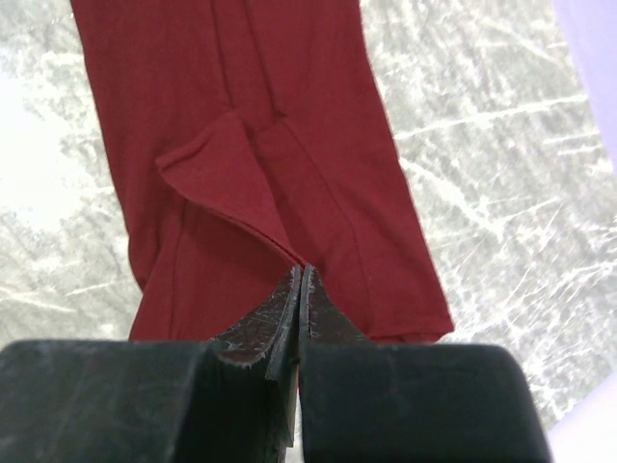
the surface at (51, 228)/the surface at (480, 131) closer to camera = the surface at (51, 228)
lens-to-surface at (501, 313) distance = 422 millimetres
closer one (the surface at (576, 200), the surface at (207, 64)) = the surface at (207, 64)
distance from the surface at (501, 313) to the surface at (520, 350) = 52 millimetres
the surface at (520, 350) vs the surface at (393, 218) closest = the surface at (393, 218)
